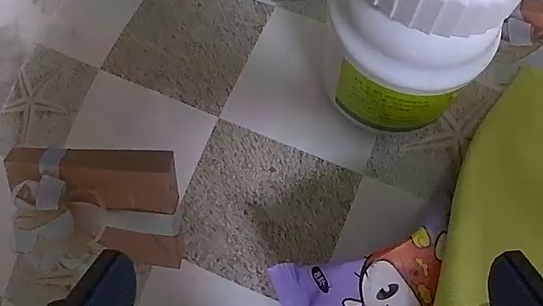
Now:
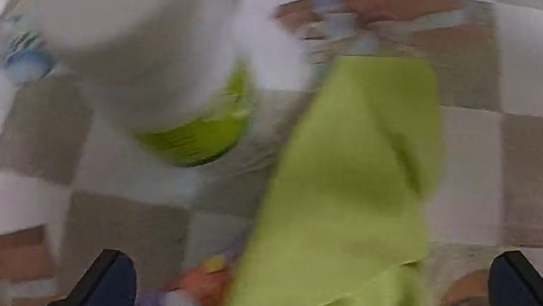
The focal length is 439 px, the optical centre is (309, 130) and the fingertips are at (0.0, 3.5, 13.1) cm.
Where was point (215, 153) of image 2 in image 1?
[418, 125]
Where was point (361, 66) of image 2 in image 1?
out of view
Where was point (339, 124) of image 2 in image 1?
[521, 128]
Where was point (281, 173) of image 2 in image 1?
[472, 161]
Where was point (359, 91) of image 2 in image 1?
[539, 103]
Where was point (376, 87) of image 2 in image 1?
out of view
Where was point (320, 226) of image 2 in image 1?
[507, 221]
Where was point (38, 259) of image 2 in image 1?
[153, 189]
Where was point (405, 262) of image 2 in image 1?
out of view
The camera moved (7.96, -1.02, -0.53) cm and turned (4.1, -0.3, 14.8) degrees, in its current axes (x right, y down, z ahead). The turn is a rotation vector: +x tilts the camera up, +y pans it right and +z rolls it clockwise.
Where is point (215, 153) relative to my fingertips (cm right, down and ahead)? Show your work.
Same point in image 1: (418, 125)
Lens distortion: small
With the camera's turn undone = (418, 125) rotated by (-4.1, 0.3, -14.8) degrees = (419, 128)
Shift in x = 419 - 215 = 204 px
Pixels from centre = 419 - 309 = 110 px
Depth = (focal length * move right - pixels from centre * move ahead) / shift = (439 * 7.96 - 110 * (-0.53)) / 204 = (3494.44 - (-58.3)) / 204 = 3552.74 / 204 = 17.4 cm
Right of the camera = (x - centre x) * depth / focal length = (215 - 309) * 17.4 / 439 = -3.7 cm
Down from the camera = (y - centre y) * depth / focal length = (153 - 130) * 17.4 / 439 = 0.9 cm
From the fingertips = (right, down, depth) - fingertips = (-3.7, 0.9, 17.4) - (0.0, 3.5, 13.1) = (-3.7, -2.6, 4.3) cm
Between the fingers? no
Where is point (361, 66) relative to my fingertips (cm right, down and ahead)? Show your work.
Same point in image 1: out of view, so can't triangulate
Estimated depth ~ 19.4 cm
Right of the camera = (x - centre x) * depth / focal length = (361 - 309) * 19.4 / 439 = 2.3 cm
Down from the camera = (y - centre y) * depth / focal length = (66 - 130) * 19.4 / 439 = -2.8 cm
From the fingertips = (right, down, depth) - fingertips = (2.3, -2.8, 19.4) - (0.0, 3.5, 13.1) = (2.3, -6.3, 6.3) cm
Between the fingers? no
